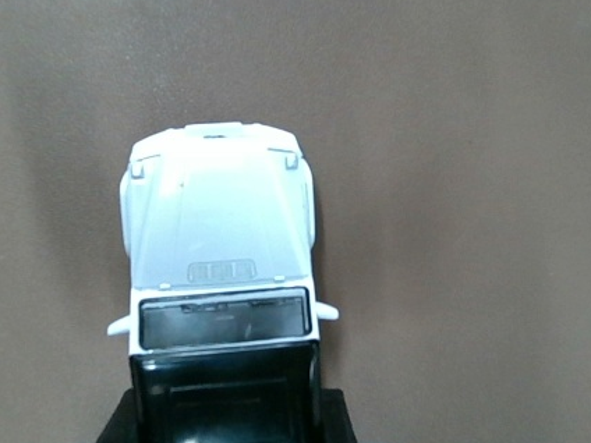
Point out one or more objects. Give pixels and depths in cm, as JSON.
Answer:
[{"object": "white jeep toy", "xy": [220, 237], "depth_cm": 13.3}]

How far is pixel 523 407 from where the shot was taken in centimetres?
18.3

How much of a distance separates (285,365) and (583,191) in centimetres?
11.5

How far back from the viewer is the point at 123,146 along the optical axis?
0.16 metres

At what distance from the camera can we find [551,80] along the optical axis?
169mm

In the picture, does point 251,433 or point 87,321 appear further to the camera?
point 87,321

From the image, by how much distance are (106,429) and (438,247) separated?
4.31 inches

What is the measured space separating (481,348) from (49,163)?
0.483ft

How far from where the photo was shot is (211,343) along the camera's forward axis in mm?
123

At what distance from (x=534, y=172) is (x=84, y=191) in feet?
0.46

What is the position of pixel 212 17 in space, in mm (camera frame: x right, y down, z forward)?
(-24, -60, 156)

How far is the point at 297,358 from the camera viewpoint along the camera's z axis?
0.410ft

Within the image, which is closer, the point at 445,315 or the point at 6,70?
the point at 6,70

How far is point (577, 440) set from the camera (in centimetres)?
18.7

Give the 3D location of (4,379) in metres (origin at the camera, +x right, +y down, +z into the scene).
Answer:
(-0.090, 0.049, 0.163)

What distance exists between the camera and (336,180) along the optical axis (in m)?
0.17

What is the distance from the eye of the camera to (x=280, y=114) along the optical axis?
0.16m
